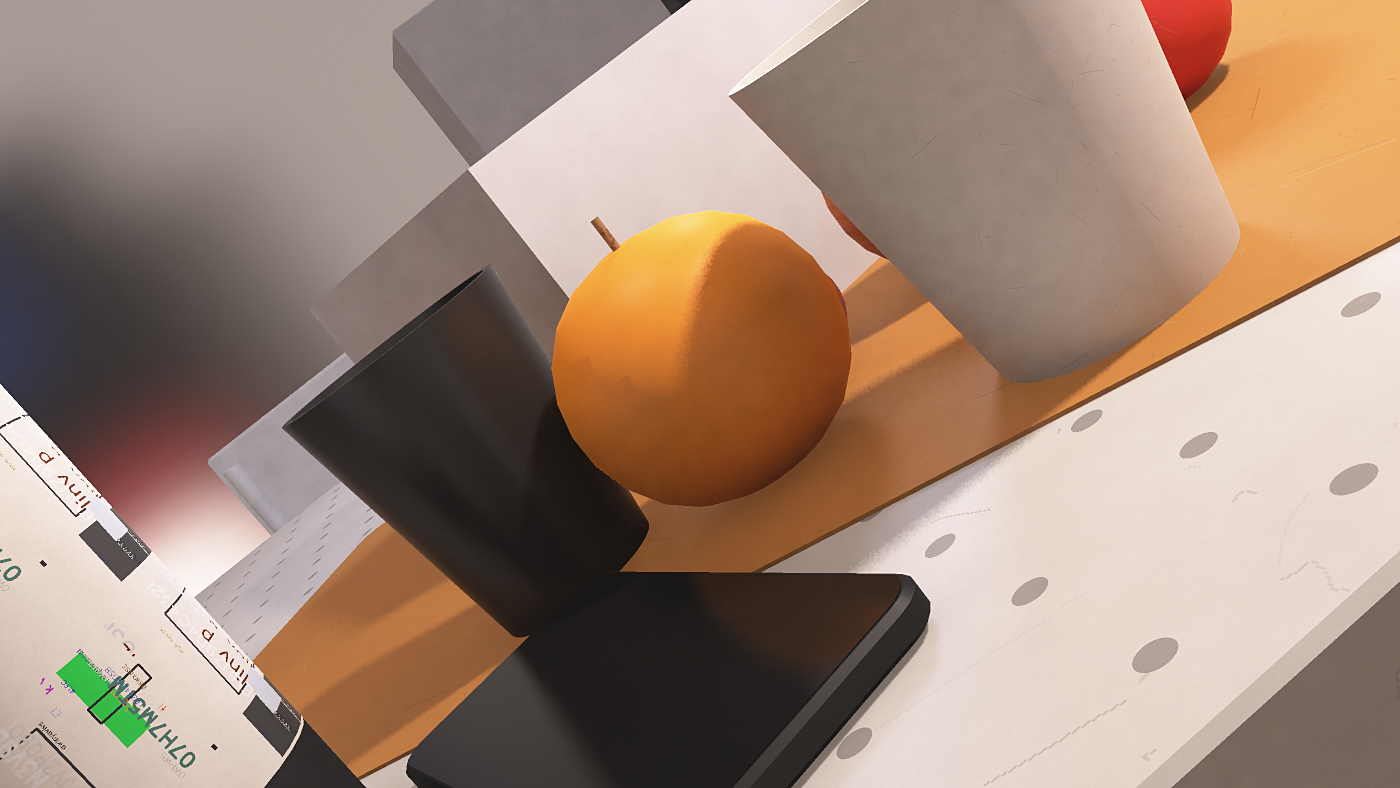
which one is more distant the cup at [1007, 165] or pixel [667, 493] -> pixel [667, 493]
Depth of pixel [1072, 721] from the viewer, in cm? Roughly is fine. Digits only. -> 20
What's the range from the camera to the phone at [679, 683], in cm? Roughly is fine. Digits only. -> 28
